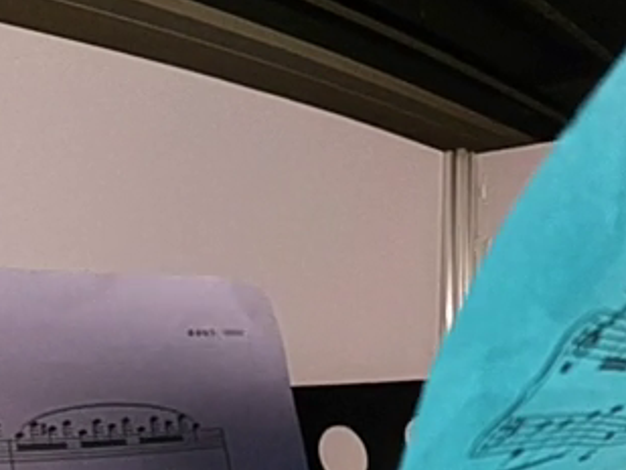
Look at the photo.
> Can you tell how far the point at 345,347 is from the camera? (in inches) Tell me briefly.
In camera coordinates, the point at 345,347 has a depth of 28 in.
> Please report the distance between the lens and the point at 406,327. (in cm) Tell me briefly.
The estimated depth of the point at 406,327 from the camera is 78 cm.
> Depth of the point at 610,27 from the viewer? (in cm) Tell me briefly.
The distance from the camera to the point at 610,27 is 338 cm.
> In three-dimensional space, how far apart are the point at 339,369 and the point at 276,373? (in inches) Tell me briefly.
The distance of the point at 339,369 from the point at 276,373 is about 20 in.
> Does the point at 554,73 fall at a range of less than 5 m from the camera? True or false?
true
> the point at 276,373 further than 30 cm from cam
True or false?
false
